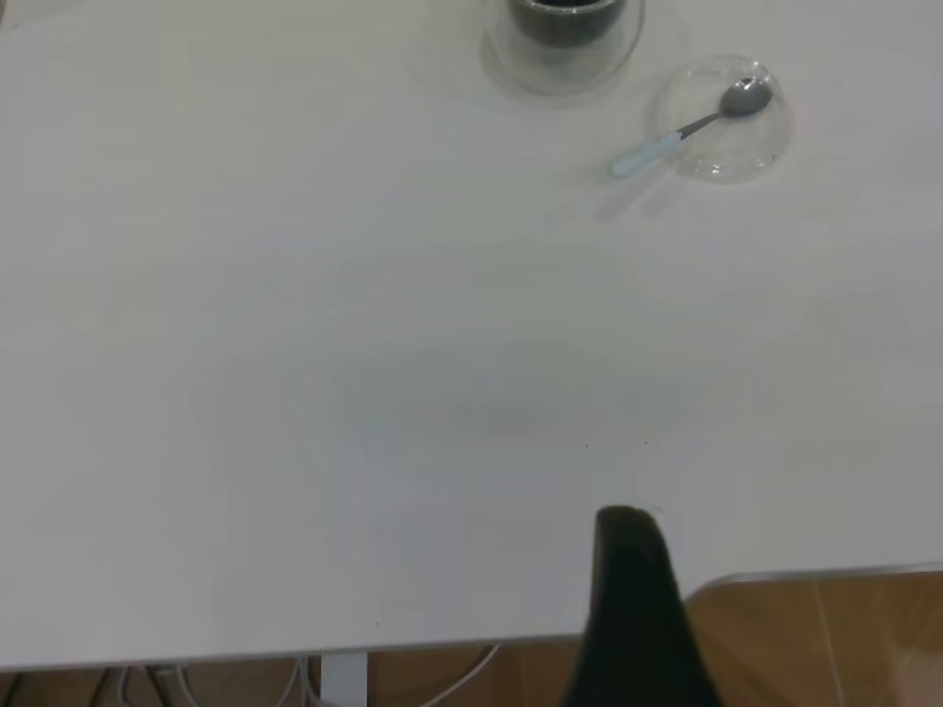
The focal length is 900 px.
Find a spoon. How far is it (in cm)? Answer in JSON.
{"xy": [747, 96], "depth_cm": 58.0}
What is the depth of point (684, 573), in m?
0.46
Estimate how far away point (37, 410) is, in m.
0.50
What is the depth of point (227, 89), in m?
0.60
